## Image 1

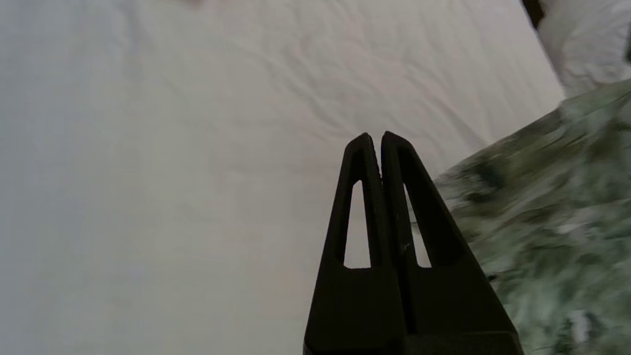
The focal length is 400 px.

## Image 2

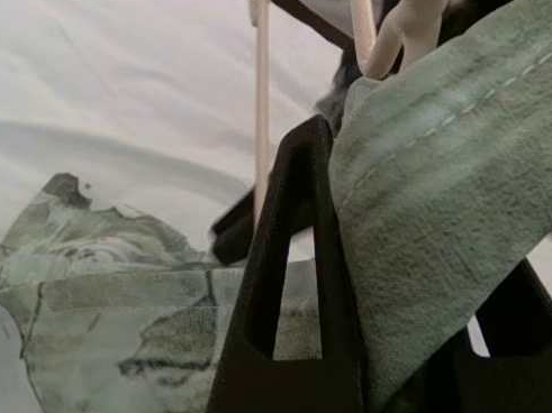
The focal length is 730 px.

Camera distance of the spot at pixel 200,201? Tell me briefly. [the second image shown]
Around 49.9 cm.
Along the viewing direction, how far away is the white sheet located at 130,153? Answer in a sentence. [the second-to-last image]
I'd estimate 49.1 cm.
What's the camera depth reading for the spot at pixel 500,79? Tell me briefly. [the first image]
Close to 69.7 cm.
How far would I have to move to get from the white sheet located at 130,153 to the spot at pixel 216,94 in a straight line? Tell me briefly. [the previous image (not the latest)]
About 13.3 cm.
